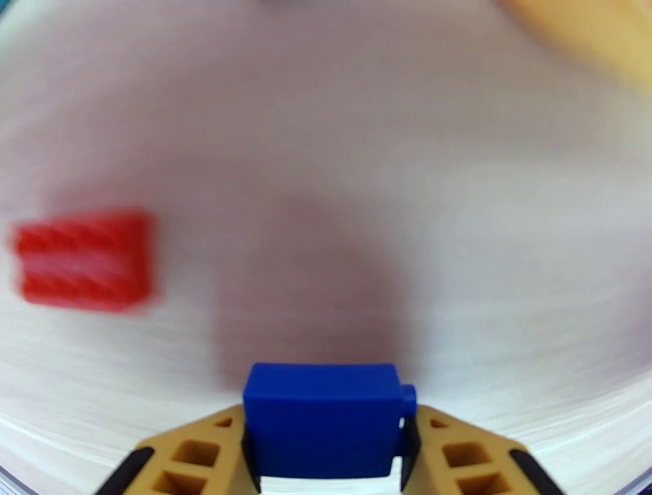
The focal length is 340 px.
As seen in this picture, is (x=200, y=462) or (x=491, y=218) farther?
(x=491, y=218)

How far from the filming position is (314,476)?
78 mm

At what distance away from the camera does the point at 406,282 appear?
4.17 inches

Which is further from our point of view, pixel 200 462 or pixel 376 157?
pixel 376 157

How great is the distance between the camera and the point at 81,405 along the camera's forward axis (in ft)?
0.383

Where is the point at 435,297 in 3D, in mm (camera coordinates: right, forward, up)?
(35, 107, -14)

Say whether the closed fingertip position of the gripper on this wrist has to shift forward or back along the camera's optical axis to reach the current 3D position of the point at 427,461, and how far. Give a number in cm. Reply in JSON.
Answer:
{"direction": "back", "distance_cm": 2.8}

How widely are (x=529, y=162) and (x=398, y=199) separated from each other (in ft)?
0.165

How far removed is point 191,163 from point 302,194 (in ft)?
0.123

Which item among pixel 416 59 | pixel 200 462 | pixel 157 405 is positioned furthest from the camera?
pixel 157 405

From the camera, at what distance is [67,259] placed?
0.283 feet

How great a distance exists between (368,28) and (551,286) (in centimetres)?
11.1

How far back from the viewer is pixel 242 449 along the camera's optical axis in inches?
2.67

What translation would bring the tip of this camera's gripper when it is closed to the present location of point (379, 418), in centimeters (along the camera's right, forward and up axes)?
(1.0, -1.7, 1.0)

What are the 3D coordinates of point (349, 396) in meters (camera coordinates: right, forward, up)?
(0.005, 0.074, -0.032)

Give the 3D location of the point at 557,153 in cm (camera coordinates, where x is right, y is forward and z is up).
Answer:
(8.3, 9.8, 3.7)

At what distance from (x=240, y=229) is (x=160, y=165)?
3.5cm

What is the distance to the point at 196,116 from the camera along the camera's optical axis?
0.321 ft

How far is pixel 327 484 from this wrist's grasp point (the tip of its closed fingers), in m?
0.058

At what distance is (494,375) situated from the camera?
0.366ft

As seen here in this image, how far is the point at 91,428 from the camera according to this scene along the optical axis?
0.391 ft

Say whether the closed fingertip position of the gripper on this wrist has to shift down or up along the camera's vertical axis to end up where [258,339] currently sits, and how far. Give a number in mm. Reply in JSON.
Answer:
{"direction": "up", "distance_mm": 21}

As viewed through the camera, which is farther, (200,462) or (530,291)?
(530,291)

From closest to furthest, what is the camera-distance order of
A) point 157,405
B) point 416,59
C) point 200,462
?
point 200,462 < point 416,59 < point 157,405

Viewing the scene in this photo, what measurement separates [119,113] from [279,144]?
0.207 feet

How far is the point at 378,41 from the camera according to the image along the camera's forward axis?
9.4 centimetres
